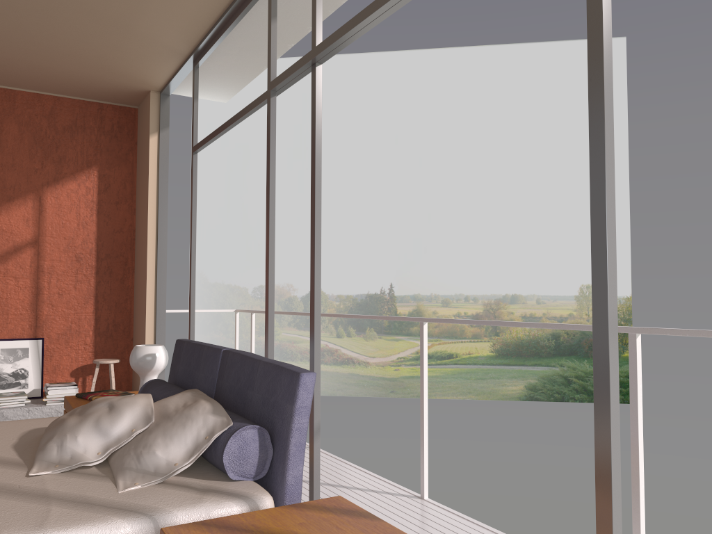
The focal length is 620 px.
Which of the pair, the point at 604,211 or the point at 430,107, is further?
the point at 430,107

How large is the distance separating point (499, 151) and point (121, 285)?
1803 cm

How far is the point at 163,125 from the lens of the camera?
19.2ft

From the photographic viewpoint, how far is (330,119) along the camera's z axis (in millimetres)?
23053

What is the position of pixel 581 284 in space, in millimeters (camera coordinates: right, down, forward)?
(7804, 589, 21328)

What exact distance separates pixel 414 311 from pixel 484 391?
3.70 meters

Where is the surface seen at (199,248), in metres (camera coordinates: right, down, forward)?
(-5.98, -0.71, 23.60)

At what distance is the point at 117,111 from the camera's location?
623 cm

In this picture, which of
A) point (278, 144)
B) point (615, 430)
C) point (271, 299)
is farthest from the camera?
point (278, 144)

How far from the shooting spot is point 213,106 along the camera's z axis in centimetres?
2382

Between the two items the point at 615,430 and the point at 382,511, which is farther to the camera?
the point at 382,511

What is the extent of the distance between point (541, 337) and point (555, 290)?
1.69 metres

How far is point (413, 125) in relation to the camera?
22.6 meters

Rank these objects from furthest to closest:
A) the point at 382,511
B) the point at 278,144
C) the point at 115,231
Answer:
the point at 278,144 > the point at 115,231 > the point at 382,511

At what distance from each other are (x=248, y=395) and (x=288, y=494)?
1.63 feet

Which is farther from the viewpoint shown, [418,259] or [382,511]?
[418,259]

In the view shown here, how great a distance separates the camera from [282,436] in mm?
2124

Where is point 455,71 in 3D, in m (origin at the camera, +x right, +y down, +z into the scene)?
(3.63, -7.09, 22.41)

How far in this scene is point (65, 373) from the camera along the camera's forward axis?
5881mm

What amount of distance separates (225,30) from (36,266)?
3030 millimetres

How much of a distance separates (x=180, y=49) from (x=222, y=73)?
0.57 meters

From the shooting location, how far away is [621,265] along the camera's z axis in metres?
21.1

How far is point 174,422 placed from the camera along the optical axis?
2262 millimetres
